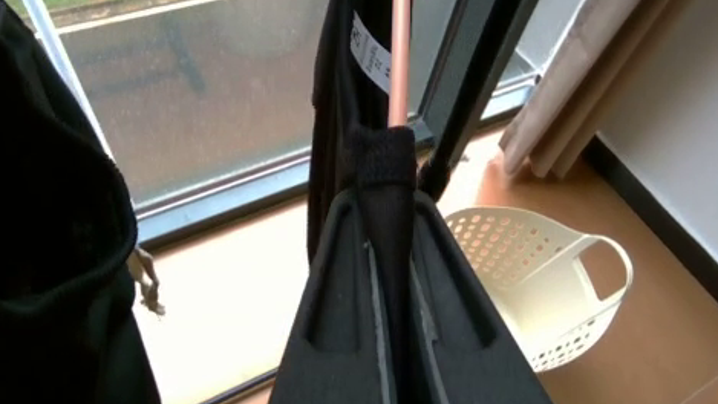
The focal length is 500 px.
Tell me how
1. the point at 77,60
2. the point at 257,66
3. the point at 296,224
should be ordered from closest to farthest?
1. the point at 77,60
2. the point at 257,66
3. the point at 296,224

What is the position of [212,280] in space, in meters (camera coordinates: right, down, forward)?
(-0.370, 0.199, 1.233)

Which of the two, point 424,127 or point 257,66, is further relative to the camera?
point 424,127

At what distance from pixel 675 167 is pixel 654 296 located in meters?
0.374

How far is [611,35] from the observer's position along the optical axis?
112.0 cm

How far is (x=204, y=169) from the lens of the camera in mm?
1280

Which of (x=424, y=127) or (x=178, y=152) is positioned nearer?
(x=178, y=152)

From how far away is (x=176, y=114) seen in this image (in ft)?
3.571

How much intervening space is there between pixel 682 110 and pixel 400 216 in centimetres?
153.0

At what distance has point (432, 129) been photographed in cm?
152.9

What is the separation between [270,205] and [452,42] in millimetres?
648

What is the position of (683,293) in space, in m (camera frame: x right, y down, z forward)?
(0.921, 0.260, 1.416)

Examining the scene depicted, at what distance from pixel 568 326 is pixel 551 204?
542 mm

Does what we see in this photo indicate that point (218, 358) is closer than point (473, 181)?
Yes

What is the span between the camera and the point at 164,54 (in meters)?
0.953

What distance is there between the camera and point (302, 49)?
1.129 m

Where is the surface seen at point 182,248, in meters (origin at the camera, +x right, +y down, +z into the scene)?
(-0.457, 0.122, 1.271)

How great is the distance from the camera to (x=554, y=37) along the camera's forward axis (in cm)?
152.8

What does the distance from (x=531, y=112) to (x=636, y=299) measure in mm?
595

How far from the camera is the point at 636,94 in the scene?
4.819 feet

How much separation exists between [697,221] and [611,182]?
26.7 cm

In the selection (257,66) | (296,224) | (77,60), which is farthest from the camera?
(296,224)

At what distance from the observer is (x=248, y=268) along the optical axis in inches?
49.89
